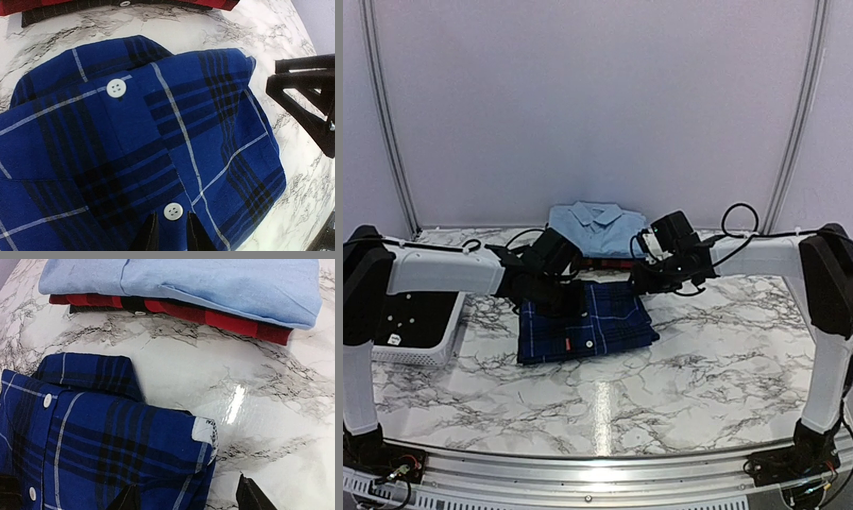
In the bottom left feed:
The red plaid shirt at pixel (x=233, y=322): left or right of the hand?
Right
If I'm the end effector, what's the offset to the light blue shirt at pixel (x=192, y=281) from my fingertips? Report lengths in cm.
Right by 1 centimetre, up by 10 centimetres, forward by 6 centimetres
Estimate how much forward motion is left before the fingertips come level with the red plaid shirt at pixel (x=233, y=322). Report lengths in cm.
8 centimetres
